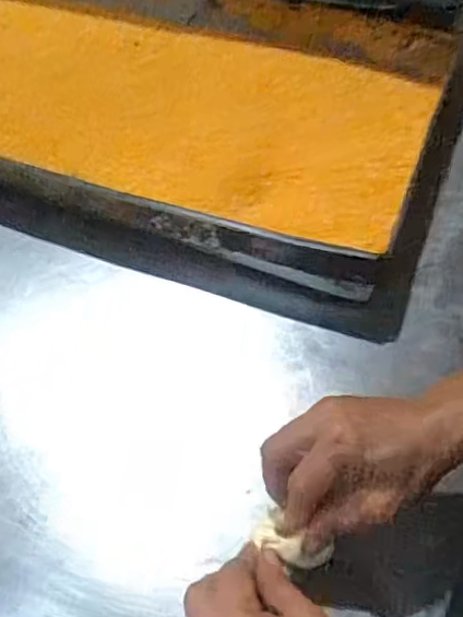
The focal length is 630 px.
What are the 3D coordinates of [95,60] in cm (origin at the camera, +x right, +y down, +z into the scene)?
(-16.9, -30.9, 75.4)

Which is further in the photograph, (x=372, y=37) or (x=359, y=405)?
(x=372, y=37)

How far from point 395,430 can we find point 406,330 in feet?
0.624

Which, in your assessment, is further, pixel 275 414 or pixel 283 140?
pixel 283 140

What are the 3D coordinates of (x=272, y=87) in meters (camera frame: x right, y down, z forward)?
(0.047, -0.257, 0.726)

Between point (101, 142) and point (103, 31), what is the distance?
22.6 centimetres

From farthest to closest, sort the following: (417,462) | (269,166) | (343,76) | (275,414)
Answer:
(343,76) → (269,166) → (275,414) → (417,462)

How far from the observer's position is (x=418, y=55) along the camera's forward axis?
0.734m

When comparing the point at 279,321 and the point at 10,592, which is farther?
the point at 279,321

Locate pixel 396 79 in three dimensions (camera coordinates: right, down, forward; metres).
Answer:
(0.191, -0.268, 0.742)

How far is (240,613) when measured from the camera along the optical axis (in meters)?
0.352

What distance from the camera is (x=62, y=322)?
558 millimetres

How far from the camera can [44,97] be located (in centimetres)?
69.7

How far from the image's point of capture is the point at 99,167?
637 mm

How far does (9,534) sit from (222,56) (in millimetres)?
579

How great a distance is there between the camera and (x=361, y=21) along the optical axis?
755mm

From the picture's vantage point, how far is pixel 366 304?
55.9 centimetres

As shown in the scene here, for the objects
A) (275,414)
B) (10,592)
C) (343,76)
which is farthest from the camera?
(343,76)

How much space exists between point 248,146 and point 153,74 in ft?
0.544

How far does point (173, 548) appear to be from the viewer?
45.1 cm

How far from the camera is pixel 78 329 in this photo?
554 millimetres

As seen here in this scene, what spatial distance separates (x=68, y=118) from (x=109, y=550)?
1.495ft

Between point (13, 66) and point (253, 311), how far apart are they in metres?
0.440
